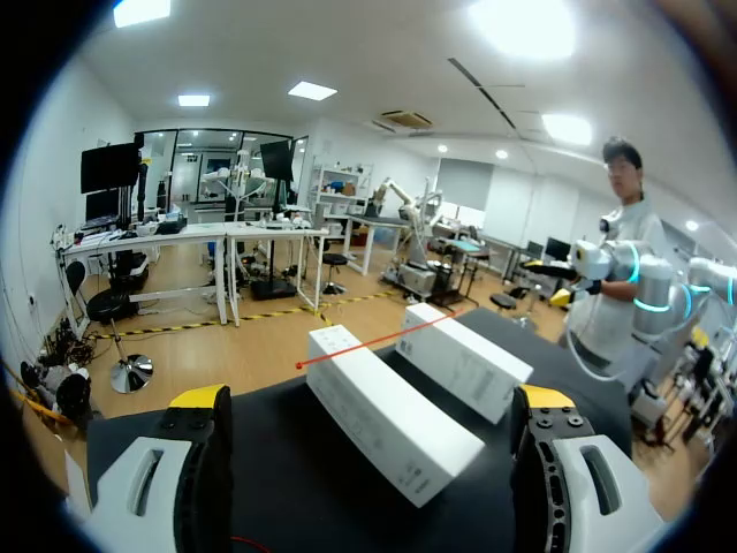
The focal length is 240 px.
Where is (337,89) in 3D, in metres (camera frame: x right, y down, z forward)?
(-0.504, -2.717, 2.557)

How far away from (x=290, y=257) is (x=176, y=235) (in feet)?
7.701

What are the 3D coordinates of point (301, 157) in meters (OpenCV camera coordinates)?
(-1.671, -2.917, 4.856)

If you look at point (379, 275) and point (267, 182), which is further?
point (379, 275)

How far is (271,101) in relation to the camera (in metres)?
3.097

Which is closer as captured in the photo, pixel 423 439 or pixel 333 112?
pixel 423 439

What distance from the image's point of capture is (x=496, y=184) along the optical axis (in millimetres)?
4725

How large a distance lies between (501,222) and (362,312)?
4.209 metres

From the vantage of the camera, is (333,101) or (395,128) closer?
(333,101)

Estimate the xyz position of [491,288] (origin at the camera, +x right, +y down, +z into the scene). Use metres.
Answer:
(1.997, 0.063, 3.842)

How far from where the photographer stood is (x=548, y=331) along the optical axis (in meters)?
2.599

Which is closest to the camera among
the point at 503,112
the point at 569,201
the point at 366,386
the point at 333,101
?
the point at 366,386

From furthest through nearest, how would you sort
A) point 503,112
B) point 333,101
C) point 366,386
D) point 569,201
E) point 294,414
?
point 569,201, point 333,101, point 503,112, point 294,414, point 366,386

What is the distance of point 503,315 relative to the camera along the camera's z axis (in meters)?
2.852

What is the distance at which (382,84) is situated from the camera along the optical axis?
230.6 centimetres

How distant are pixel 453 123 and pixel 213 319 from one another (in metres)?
4.255

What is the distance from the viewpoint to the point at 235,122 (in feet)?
12.344

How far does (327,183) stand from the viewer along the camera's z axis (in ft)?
14.515

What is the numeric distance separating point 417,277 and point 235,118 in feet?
16.166

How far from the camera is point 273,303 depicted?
7.084 ft

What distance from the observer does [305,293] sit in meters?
2.508

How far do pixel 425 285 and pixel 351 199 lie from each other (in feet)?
9.178

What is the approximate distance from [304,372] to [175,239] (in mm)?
1242
